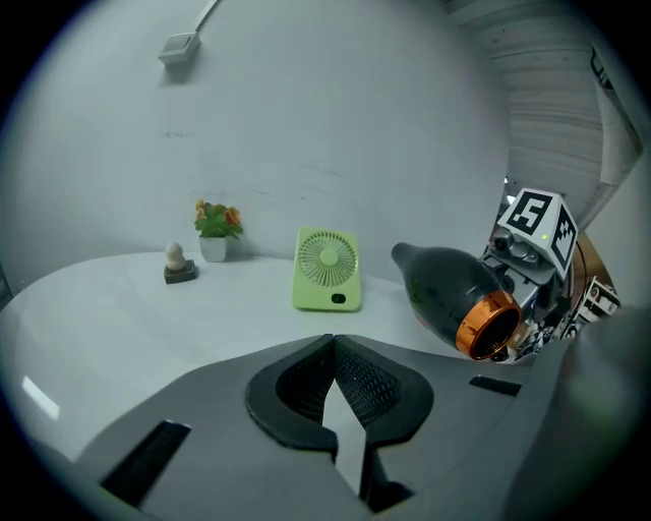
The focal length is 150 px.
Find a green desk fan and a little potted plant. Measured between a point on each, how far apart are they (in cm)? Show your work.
Green desk fan: pixel (327, 261), depth: about 28.4 cm
Little potted plant: pixel (218, 221), depth: about 28.6 cm
Difference in the image plane: about 25.2 cm
Depth difference = 28.6 - 28.4 = 0.2 cm
Distance = sqrt(difference in the image plane^2 + depth difference^2) = sqrt(25.2^2 + 0.2^2) = 25.2 cm
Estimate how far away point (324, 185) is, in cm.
40.8
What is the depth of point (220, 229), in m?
0.298
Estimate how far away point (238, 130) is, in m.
0.279
